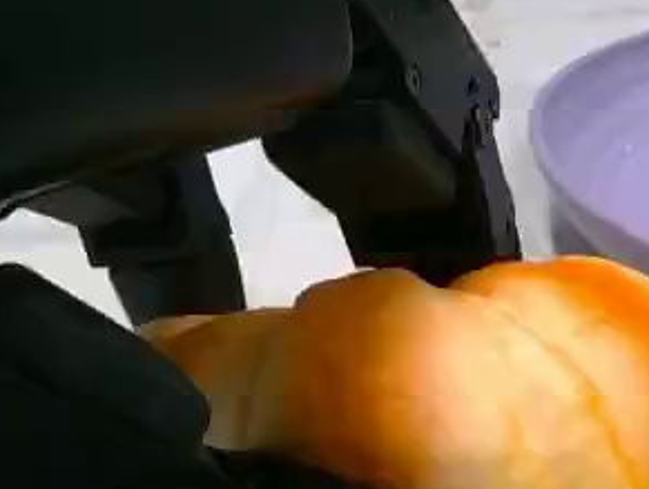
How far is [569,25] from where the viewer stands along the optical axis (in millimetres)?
410

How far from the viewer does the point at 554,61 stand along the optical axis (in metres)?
0.366

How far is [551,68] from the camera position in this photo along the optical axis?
360mm

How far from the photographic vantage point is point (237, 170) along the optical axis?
0.997ft

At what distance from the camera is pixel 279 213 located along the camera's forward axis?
10.70 inches
